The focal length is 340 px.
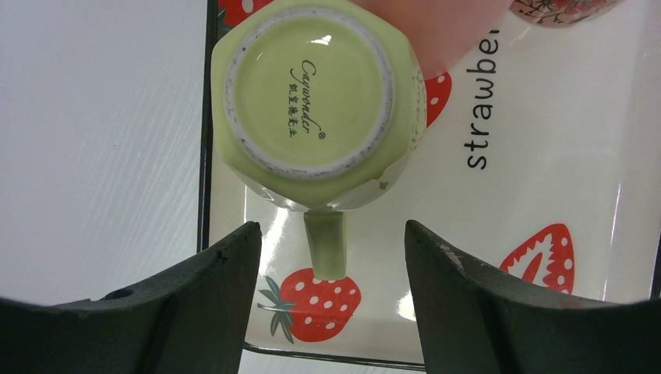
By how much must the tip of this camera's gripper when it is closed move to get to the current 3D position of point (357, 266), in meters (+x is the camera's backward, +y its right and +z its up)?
(-0.060, 0.015, -0.030)

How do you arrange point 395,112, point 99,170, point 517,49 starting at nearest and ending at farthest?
point 395,112
point 517,49
point 99,170

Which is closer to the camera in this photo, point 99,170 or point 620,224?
point 620,224

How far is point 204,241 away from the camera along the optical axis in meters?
0.20

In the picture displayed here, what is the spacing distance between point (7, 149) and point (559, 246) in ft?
1.17

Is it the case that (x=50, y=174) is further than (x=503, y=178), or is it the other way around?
(x=50, y=174)

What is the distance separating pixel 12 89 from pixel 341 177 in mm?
252

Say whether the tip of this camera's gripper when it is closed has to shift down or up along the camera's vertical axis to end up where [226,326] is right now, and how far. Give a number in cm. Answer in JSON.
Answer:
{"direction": "down", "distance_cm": 2.3}

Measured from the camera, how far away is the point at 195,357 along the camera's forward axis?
0.08 metres

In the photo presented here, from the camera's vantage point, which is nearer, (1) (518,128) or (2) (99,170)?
(1) (518,128)

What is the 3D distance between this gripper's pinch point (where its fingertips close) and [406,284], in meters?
0.09

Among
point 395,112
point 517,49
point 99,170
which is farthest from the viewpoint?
point 99,170

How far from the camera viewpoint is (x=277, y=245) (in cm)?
21.0

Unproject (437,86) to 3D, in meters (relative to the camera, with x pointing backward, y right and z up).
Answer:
(-0.198, 0.060, 0.060)

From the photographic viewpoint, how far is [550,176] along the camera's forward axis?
0.20 metres

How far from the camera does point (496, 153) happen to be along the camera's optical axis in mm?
198

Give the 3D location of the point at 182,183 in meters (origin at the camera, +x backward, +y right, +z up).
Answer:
(-0.214, -0.098, 0.003)

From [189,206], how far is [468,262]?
0.18m

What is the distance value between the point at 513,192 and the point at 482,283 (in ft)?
0.46

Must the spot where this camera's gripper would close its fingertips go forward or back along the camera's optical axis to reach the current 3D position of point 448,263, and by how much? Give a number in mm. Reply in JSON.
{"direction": "back", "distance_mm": 54}

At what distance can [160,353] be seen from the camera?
64 mm

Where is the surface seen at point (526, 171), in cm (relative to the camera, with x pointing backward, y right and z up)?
(-19.8, 11.3, 1.0)

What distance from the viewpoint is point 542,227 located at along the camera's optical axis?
0.20 m

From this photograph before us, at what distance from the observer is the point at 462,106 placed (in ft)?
0.65

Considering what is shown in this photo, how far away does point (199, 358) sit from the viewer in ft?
0.27

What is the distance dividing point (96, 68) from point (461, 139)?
0.762ft
